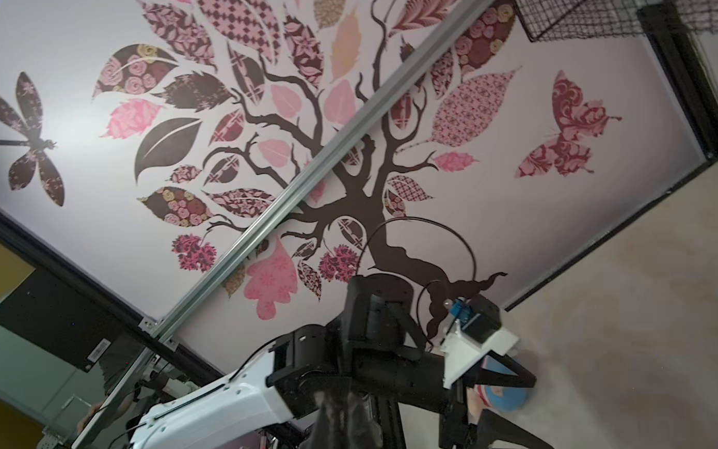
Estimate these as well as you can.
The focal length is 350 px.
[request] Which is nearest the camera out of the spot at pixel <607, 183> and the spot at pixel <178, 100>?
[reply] spot at pixel <178, 100>
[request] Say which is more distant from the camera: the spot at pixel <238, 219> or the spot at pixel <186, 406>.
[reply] spot at pixel <238, 219>
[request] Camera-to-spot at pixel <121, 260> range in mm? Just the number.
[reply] 654
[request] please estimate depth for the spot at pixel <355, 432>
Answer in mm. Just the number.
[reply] 83
